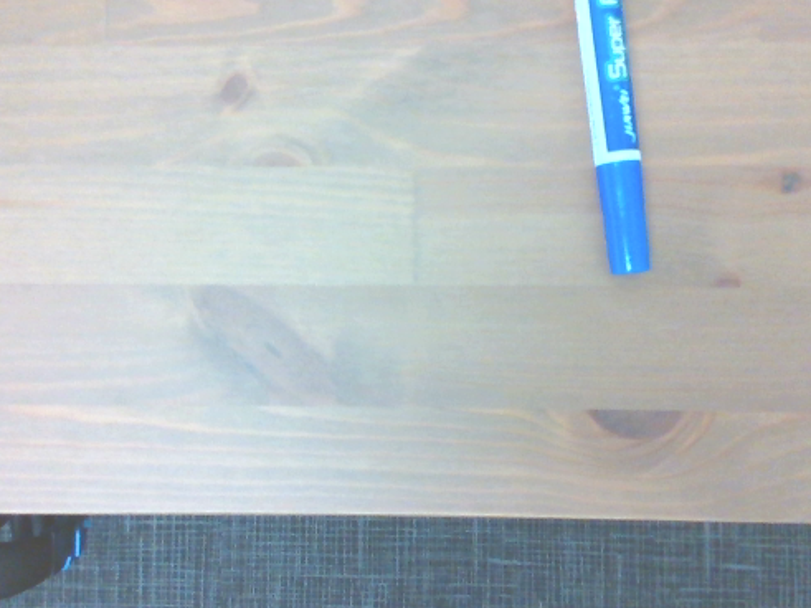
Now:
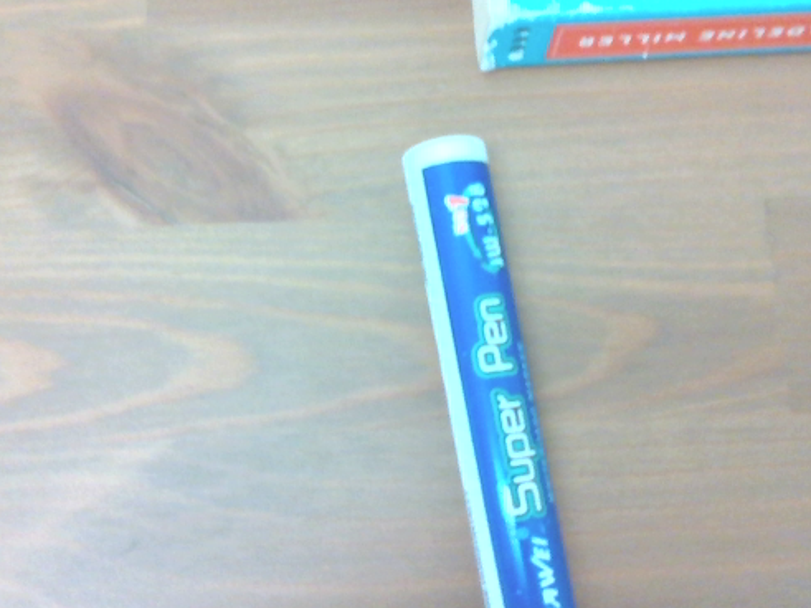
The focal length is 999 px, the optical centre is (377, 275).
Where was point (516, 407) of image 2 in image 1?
[617, 23]
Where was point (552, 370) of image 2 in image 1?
[632, 15]
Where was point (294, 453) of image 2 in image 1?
[490, 55]
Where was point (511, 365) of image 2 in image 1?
[616, 2]
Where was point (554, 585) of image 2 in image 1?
[629, 114]
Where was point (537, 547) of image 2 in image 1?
[623, 95]
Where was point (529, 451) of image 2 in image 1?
[622, 47]
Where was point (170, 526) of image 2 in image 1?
[424, 90]
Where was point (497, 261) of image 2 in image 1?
out of view
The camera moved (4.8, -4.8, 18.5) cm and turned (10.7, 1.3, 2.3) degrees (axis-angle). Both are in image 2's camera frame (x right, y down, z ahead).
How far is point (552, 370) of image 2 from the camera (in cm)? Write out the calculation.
Same point in image 1: (632, 15)
Lens distortion: small
Without the rotation = (632, 15) rotated by (-10.7, -1.3, -2.3) degrees = (594, 199)
Parallax in y = 199 - 370 = -171 px
Pixels from centre = 199 - 275 = -76 px
Depth = (focal length * move down - pixels from centre * move ahead) / parallax = (999 * (-4.8) - (-76) * 18.5) / (-171) = (-4795.2 - (-1406)) / (-171) = -3389.2 / (-171) = 19.8 cm
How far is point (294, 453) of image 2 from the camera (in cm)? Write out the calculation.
Same point in image 1: (490, 55)
Lens distortion: small
Without the rotation = (490, 55) rotated by (-10.7, -1.3, -2.3) degrees = (460, 241)
Parallax in y = 241 - 453 = -212 px
Pixels from centre = 241 - 275 = -34 px
Depth = (focal length * move down - pixels from centre * move ahead) / parallax = (999 * (-4.8) - (-34) * 18.5) / (-212) = (-4795.2 - (-629)) / (-212) = -4166.2 / (-212) = 19.7 cm
